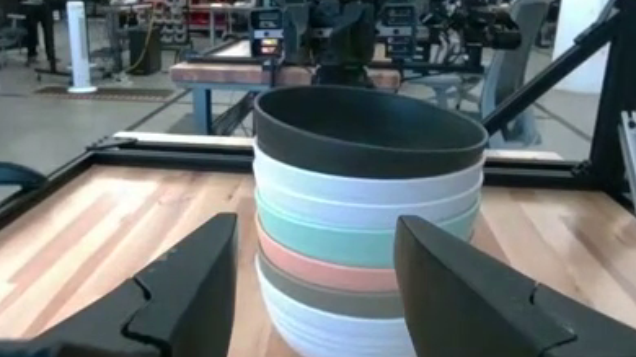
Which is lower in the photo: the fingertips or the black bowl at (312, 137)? the fingertips
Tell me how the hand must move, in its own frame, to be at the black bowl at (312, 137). 0.3in right, 1.5in down, 7.1in forward
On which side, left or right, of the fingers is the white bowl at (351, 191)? right
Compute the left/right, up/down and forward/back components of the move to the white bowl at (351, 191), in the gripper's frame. 1.2in right, 2.6in down, 6.6in forward
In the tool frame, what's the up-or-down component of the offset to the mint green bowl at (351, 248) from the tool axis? 3.9in down
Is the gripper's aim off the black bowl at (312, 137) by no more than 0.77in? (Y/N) N
